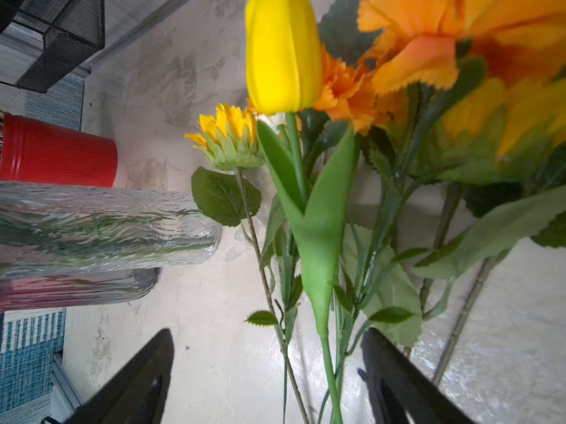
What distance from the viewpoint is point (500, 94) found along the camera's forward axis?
0.306 ft

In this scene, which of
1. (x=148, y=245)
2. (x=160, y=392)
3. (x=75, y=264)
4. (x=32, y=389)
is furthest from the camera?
(x=32, y=389)

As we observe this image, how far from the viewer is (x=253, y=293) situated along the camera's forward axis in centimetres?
25.7

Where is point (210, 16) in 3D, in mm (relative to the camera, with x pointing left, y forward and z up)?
(99, 316, 248)

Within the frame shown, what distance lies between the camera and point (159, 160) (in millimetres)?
369

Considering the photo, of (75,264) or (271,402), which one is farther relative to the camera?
(271,402)

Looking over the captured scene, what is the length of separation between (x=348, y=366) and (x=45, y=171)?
51.9 cm

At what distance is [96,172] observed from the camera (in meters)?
0.432

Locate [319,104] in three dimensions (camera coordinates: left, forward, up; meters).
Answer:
(-0.017, 0.112, 0.047)

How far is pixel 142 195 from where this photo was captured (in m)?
0.230

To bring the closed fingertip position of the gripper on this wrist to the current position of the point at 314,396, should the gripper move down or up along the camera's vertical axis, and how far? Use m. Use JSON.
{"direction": "down", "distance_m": 0.103}

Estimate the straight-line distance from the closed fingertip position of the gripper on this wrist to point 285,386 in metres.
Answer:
0.171

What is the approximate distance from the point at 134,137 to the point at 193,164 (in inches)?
7.42

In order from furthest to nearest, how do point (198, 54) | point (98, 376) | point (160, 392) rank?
1. point (98, 376)
2. point (198, 54)
3. point (160, 392)

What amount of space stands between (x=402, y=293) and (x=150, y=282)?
13.61 inches

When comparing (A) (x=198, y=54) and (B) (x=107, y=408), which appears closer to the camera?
(B) (x=107, y=408)

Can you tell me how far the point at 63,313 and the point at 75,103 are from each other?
550 millimetres

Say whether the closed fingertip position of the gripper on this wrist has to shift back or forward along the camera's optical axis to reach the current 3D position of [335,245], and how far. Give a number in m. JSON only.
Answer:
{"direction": "forward", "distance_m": 0.034}

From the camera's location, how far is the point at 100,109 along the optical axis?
52.0 cm

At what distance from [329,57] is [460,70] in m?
0.051

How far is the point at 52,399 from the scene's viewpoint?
61.3cm

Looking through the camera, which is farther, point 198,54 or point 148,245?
point 198,54

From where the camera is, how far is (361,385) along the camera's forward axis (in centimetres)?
19.5

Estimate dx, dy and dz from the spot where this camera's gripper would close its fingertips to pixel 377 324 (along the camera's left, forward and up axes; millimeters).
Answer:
(-71, 75, -22)

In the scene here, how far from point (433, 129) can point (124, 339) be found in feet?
1.708

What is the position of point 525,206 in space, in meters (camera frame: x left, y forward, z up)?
(-0.089, 0.094, 0.002)

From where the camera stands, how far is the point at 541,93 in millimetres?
89
